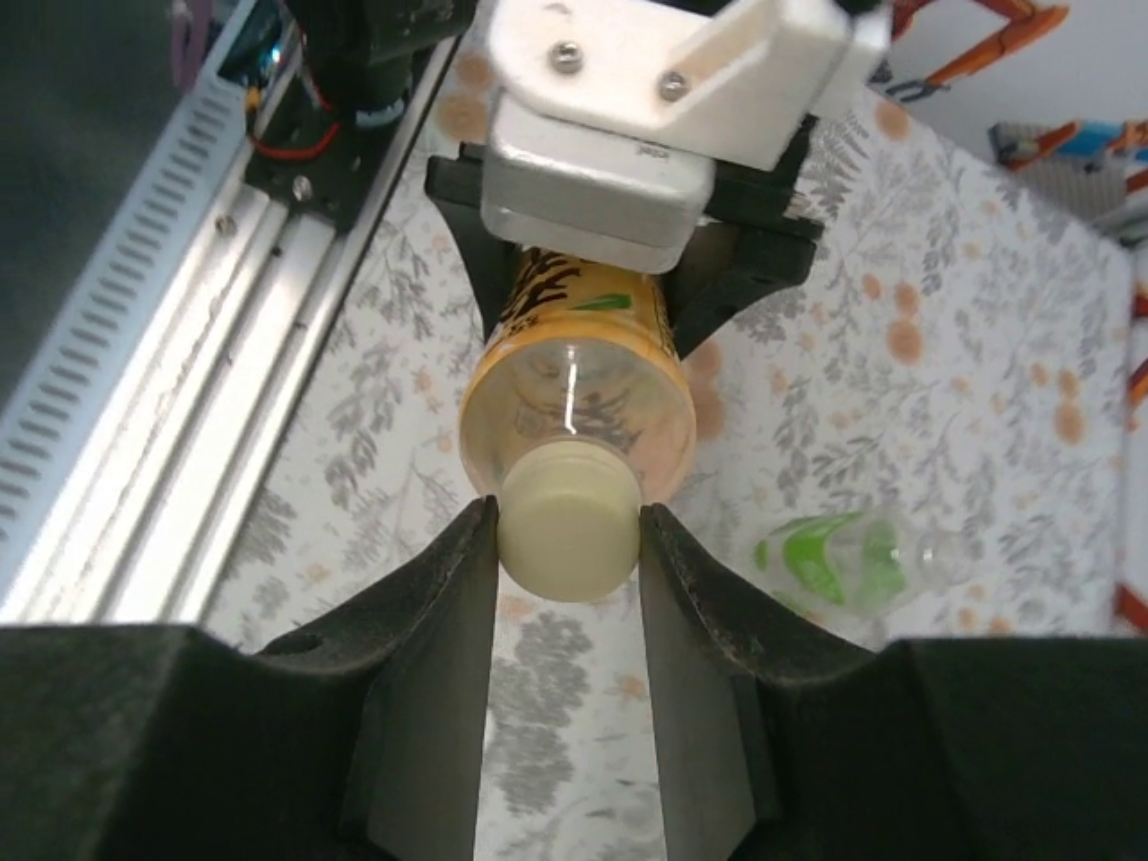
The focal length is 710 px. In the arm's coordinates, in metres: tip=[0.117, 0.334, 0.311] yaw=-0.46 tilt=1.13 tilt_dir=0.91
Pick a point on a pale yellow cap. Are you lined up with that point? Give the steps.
Pale yellow cap: pixel (569, 517)
Where the gripper would land, going straight down: (569, 518)
Error right in the picture ≈ 0.000 m
Error up in the picture ≈ 0.000 m
Picture right, in the arm's axes = (cos(yaw), sin(yaw)) = (cos(-0.46), sin(-0.46)) = (0.896, -0.444)
Picture up, in the arm's axes = (-sin(yaw), cos(yaw)) = (0.444, 0.896)
Move = error right * picture right + error up * picture up = 0.000 * (0.896, -0.444) + 0.000 * (0.444, 0.896) = (0.000, 0.000) m
Target = tip + move = (0.117, 0.334) + (0.000, 0.000) = (0.117, 0.334) m
Length of the move = sqrt(0.000^2 + 0.000^2) = 0.000 m
Lined up (within 0.02 m)? 0.000 < 0.02, so yes
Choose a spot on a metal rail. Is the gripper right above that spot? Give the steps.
Metal rail: pixel (198, 305)
Where the gripper would land, going straight down: (569, 518)
Error right in the picture ≈ -0.116 m
Error up in the picture ≈ 0.146 m
Picture right, in the arm's axes = (cos(yaw), sin(yaw)) = (cos(-0.46), sin(-0.46)) = (0.896, -0.444)
Picture up, in the arm's axes = (-sin(yaw), cos(yaw)) = (0.444, 0.896)
Move = error right * picture right + error up * picture up = -0.116 * (0.896, -0.444) + 0.146 * (0.444, 0.896) = (-0.039, 0.182) m
Target = tip + move = (0.117, 0.334) + (-0.039, 0.182) = (0.078, 0.516) m
Length of the move = sqrt((-0.039)^2 + 0.182^2) = 0.186 m
Lined up (within 0.02 m)? 0.186 >= 0.02, so no
